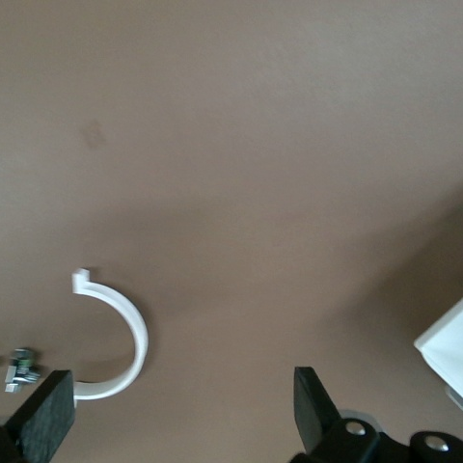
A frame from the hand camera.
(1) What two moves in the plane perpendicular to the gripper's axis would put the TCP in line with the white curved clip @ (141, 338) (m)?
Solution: Move the gripper 0.078 metres to the left and 0.098 metres down.
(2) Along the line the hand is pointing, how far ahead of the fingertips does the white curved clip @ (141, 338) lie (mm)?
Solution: 311 millimetres from the fingertips.
